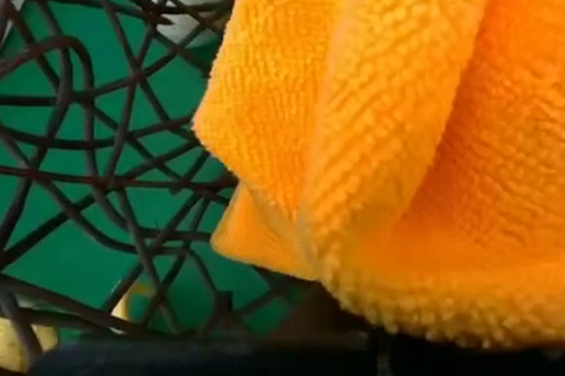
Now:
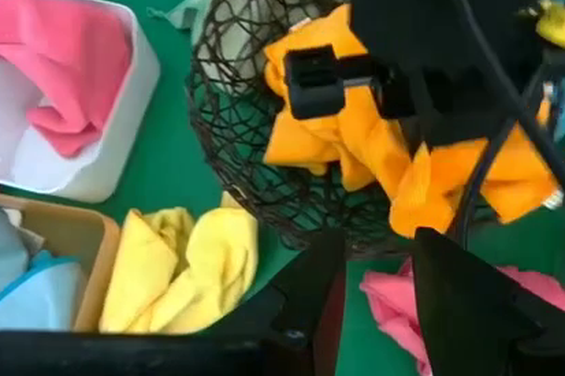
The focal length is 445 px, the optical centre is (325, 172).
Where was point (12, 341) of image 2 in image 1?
on the gripper
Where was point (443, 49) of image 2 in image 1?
moved
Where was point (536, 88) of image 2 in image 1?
moved
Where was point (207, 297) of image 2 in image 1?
out of view
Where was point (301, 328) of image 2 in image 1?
on the gripper
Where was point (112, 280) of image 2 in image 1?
out of view
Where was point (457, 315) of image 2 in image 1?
on the gripper
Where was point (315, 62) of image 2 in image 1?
out of view
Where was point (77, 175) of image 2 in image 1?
out of view
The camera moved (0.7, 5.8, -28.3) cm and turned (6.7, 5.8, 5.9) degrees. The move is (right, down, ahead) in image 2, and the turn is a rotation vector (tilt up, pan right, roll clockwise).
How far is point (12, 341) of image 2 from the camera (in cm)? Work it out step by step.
In image 1: it moves with the camera, so can't triangulate
Depth by eye ≈ 3.6 cm
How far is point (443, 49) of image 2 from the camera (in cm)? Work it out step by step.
In image 1: it moved, so can't triangulate
Depth by eye ≈ 18.1 cm
